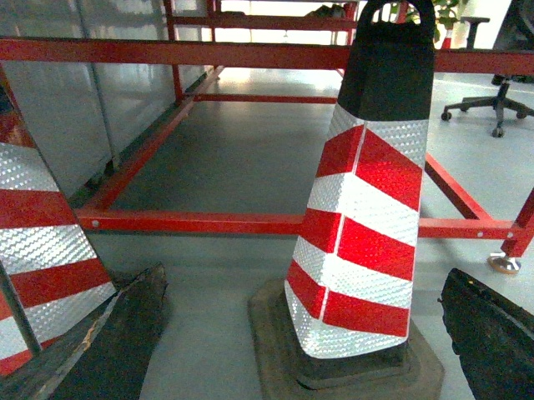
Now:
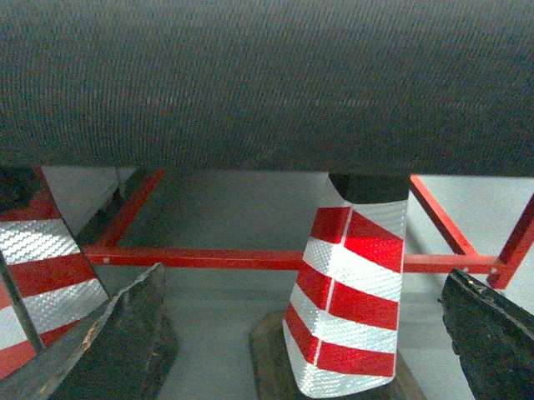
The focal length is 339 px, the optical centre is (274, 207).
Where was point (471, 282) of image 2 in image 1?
on the gripper
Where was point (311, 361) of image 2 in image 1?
[317, 315]
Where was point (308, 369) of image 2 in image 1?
[313, 326]
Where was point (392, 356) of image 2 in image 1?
[406, 312]
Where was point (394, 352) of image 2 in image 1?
[408, 308]
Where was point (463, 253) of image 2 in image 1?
[476, 218]
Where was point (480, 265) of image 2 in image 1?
[495, 229]
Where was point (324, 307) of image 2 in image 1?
[332, 250]
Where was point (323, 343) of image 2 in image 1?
[330, 293]
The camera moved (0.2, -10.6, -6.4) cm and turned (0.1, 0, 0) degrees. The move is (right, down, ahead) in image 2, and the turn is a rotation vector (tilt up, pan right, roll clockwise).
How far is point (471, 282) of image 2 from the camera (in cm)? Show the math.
Match in image 1: it moves with the camera, so can't triangulate
Depth by eye ≈ 9.5 cm
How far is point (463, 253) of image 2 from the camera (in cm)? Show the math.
Match in image 1: (476, 218)
Lens distortion: small
With the camera's turn undone = (476, 218) rotated by (-0.1, 0, 0) degrees = (476, 219)
Disparity in y = 219 − 253 = -34 px
Pixels from centre = 219 − 207 = 12 px
Depth = (focal length × move down − pixels from centre × move ahead) ÷ disparity = (339 × (-10.6) − 12 × (-6.4)) ÷ (-34) = (-3593.4 − (-76.8)) ÷ (-34) = -3516.6 ÷ (-34) = 103.4 cm
